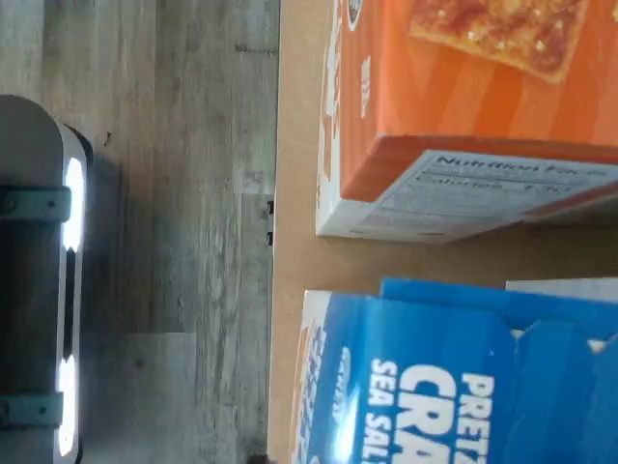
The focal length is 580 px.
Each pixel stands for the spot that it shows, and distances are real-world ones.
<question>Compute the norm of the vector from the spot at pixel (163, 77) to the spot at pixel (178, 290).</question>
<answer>~38.2 cm.</answer>
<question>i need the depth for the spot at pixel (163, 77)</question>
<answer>~105.1 cm.</answer>
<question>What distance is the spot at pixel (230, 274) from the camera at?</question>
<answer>~103.2 cm.</answer>
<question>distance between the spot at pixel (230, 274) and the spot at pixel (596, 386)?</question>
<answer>~94.8 cm.</answer>
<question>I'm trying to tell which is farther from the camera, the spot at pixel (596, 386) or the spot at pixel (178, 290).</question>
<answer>The spot at pixel (178, 290).</answer>
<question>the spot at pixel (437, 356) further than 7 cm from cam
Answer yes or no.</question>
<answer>Yes.</answer>
